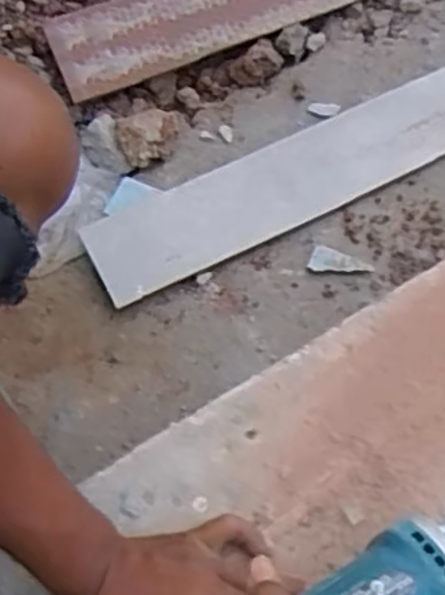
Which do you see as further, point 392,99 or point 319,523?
point 392,99

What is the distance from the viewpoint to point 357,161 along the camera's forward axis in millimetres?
786

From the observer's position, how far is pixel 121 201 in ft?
2.514

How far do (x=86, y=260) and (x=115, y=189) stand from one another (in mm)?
82

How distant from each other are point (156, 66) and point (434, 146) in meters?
0.312

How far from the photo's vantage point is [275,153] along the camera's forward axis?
2.604 feet

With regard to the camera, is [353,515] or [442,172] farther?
[442,172]

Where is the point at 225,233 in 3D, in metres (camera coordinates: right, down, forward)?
(0.003, -0.063, 0.741)

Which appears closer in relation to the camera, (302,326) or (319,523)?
(319,523)

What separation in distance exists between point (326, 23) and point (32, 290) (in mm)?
465

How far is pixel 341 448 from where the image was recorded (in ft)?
1.888

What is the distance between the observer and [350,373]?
599mm

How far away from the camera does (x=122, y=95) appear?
2.723ft

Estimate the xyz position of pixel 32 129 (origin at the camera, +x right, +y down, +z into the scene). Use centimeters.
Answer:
(-10.2, -9.0, 39.4)

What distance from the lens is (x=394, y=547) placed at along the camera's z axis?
0.474 metres

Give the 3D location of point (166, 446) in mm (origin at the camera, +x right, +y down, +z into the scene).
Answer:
(-42, 109, 574)

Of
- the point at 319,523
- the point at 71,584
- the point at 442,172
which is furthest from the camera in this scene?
the point at 442,172

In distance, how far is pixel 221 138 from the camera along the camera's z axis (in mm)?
822

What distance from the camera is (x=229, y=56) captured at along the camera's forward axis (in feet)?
2.776

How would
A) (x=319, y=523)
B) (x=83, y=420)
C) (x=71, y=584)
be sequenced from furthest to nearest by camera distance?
(x=83, y=420)
(x=319, y=523)
(x=71, y=584)

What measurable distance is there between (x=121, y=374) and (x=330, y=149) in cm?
31.8

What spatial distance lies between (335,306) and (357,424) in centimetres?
17.6

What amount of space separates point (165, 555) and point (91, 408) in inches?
8.38
